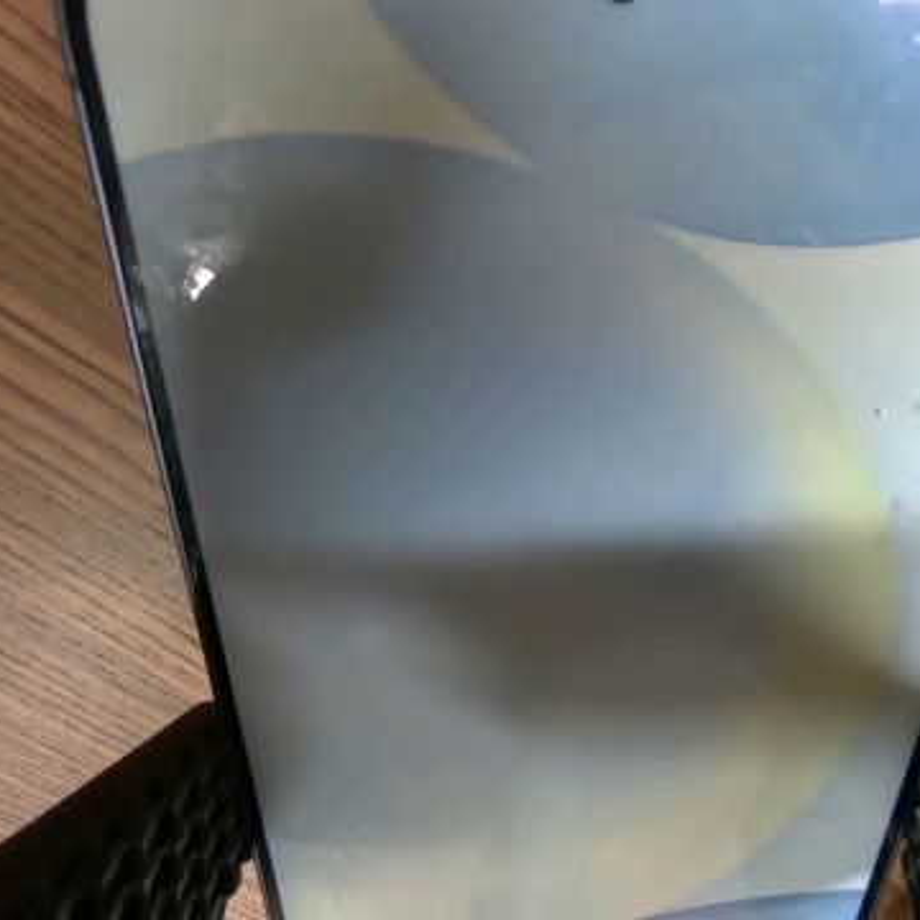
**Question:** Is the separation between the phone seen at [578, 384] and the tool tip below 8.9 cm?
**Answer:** Yes

